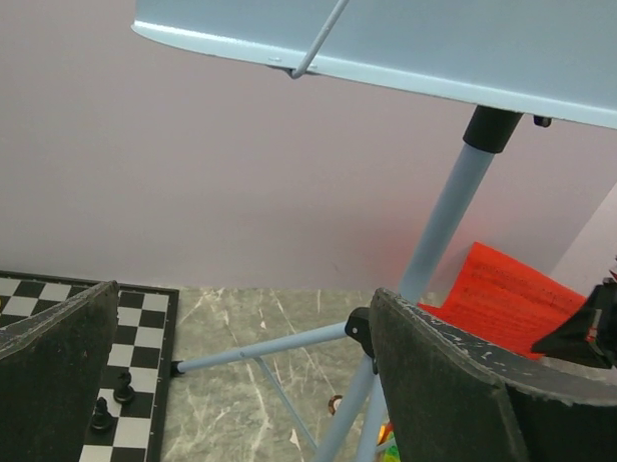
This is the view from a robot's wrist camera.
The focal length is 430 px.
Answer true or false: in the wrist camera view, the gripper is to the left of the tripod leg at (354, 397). true
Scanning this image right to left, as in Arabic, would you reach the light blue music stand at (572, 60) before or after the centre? before
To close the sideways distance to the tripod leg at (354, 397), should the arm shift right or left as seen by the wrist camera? right
